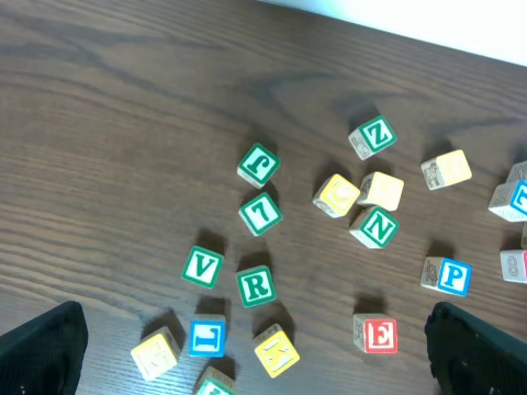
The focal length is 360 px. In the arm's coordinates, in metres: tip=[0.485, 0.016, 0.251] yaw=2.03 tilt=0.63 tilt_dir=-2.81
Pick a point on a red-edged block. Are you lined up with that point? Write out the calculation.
Red-edged block: at (376, 339)
Spot straight below the gripper: (226, 275)
Gap right in the image ≈ 0.135 m
Gap up in the image ≈ -0.054 m
Image right, in the arm's axes = (cos(yaw), sin(yaw)) = (cos(2.03), sin(2.03)) = (-0.443, 0.896)
Image up, in the arm's axes = (-sin(yaw), cos(yaw)) = (-0.896, -0.443)
Move = gap right × image right + gap up × image up = 0.135 × (-0.443, 0.896) + (-0.054) × (-0.896, -0.443) = (-0.011, 0.145) m
Goal = tip + move = (0.485, 0.016) + (-0.011, 0.145) = (0.474, 0.161) m
Distance to move = √((-0.011)² + 0.145²) = 0.145 m
Lined up (within 0.02 m)? 0.145 ≥ 0.02, so no
